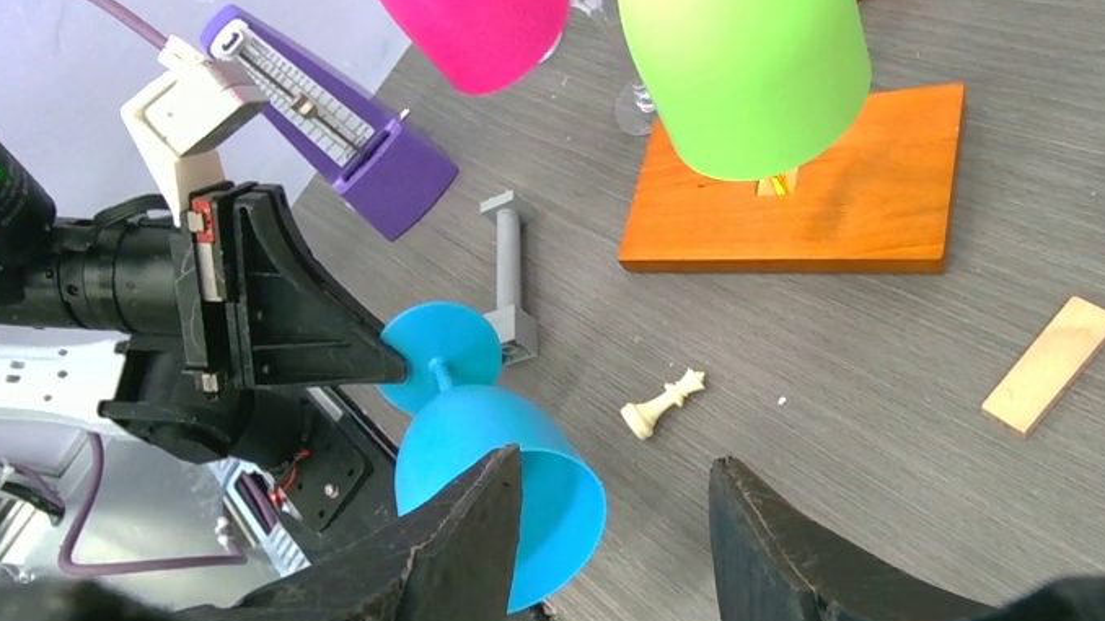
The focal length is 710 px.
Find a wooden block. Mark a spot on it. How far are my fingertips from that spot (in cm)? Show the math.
Where the fingertips would meet: pixel (608, 466), depth: about 14.9 cm
Wooden block: pixel (1063, 351), depth: about 35.4 cm
Forward = object depth - fingertip depth = 35.4 - 14.9 = 20.5 cm
Right of the fingertips: about 22.6 cm
Down from the fingertips: about -3.5 cm
Total distance = sqrt(forward^2 + right^2 + down^2) = sqrt(20.5^2 + 22.6^2 + (-3.5)^2) = 30.7 cm
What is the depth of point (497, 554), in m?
0.123
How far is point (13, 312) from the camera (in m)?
0.336
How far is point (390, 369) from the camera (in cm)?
39.4
